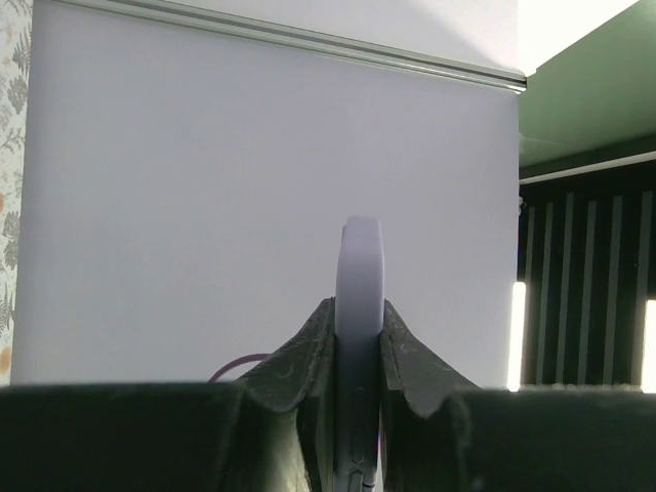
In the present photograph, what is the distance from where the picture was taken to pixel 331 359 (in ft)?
0.312

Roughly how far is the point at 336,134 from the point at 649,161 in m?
1.636

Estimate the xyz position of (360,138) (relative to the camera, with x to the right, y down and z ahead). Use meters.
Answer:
(0.067, -0.214, 0.884)

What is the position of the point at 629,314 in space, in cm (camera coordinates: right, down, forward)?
(142.3, 32.2, 194.6)

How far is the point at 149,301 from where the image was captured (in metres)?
0.800

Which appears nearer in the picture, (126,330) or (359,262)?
(359,262)

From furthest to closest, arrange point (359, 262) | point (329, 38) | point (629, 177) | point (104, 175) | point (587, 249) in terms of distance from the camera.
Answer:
1. point (587, 249)
2. point (629, 177)
3. point (329, 38)
4. point (104, 175)
5. point (359, 262)

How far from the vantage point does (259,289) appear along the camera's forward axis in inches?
33.10

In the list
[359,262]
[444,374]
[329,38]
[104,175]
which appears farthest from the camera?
[329,38]

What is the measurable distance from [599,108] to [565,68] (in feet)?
1.035

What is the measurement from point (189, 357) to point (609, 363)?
6.733 feet

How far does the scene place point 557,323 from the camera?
2.379 m

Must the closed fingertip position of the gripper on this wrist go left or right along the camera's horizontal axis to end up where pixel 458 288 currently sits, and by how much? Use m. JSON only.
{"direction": "right", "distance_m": 0.271}

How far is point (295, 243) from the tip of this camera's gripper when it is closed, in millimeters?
711

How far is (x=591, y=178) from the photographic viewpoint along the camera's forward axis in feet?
7.017

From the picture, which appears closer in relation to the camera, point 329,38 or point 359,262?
point 359,262

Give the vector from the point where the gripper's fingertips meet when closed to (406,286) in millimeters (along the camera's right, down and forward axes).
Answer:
(153, 64, 753)

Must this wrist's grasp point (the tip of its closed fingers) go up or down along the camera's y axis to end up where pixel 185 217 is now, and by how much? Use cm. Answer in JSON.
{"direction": "up", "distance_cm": 7.1}

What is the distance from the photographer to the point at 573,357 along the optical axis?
224.9cm

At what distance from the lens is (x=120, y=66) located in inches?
31.26

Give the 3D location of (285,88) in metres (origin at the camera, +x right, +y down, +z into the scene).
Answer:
(-0.079, -0.301, 0.854)

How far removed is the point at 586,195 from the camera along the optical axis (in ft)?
7.182

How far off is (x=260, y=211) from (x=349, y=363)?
0.753 m

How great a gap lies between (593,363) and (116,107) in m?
2.326

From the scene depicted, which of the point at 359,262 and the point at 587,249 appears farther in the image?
the point at 587,249

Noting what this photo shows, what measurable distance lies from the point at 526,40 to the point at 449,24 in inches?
6.10

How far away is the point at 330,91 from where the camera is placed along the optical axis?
873 mm
